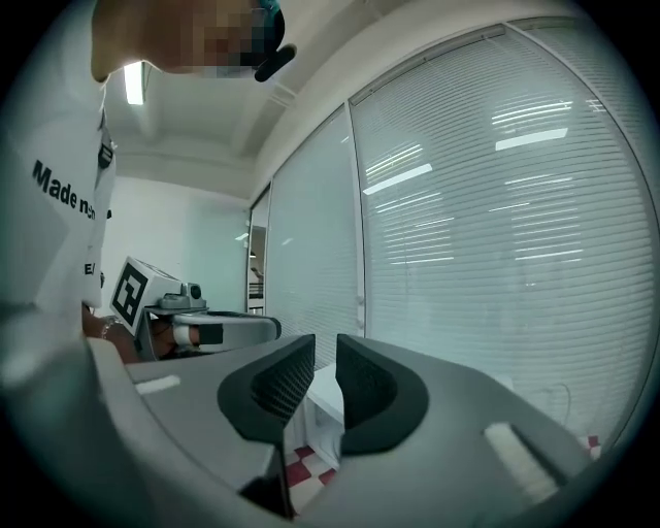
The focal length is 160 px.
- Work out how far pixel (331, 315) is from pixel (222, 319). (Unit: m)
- about 0.73 metres
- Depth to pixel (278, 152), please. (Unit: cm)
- about 159 centimetres
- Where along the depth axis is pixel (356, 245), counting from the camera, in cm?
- about 71 centimetres
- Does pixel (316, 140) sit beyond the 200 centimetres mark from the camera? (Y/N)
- N
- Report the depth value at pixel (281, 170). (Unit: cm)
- about 151 centimetres
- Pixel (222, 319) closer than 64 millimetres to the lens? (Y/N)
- N
